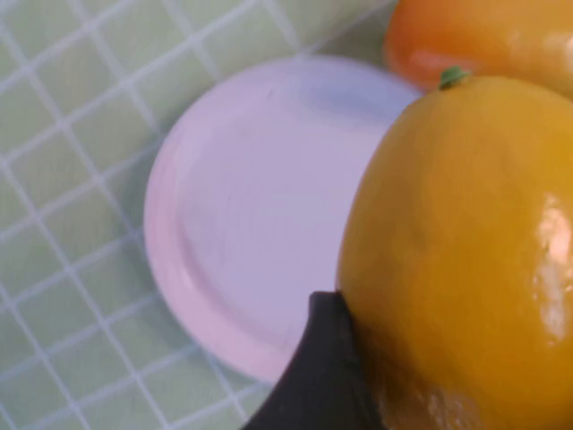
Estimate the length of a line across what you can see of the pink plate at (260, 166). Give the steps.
Actual size ≈ 16.9 cm
Edges: (195, 337), (317, 57)
Apparent size = √((317 - 195)² + (337 - 57)²) = 305 px
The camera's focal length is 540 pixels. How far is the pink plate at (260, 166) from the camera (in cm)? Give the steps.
Depth = focal length · actual size / apparent size = 540 · 16.9 / 305 = 29.9 cm
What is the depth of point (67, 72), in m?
0.323
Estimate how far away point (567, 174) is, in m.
0.091
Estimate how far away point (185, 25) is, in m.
0.309
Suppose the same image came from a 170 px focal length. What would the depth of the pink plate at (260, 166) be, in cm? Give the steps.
Depth = focal length · actual size / apparent size = 170 · 16.9 / 305 = 9.4 cm
